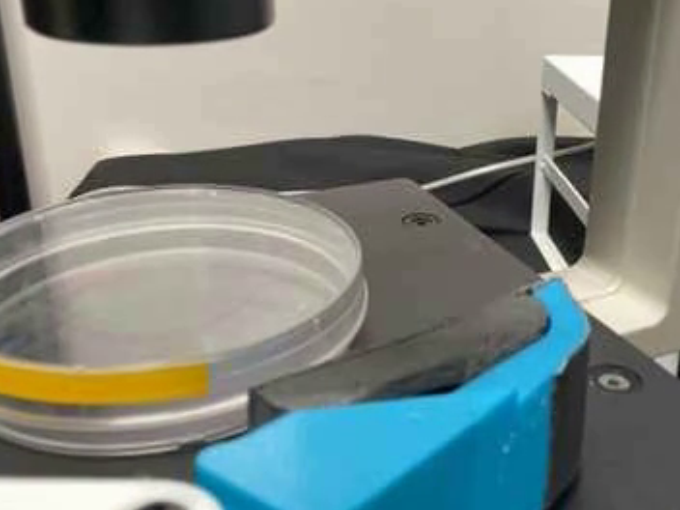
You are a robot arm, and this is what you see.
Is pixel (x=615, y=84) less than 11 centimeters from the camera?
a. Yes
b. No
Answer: b. No
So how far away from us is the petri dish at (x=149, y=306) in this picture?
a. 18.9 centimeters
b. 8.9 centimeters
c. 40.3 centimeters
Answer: a. 18.9 centimeters
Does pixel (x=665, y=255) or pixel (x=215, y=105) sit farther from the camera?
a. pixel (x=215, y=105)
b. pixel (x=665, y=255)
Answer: a. pixel (x=215, y=105)
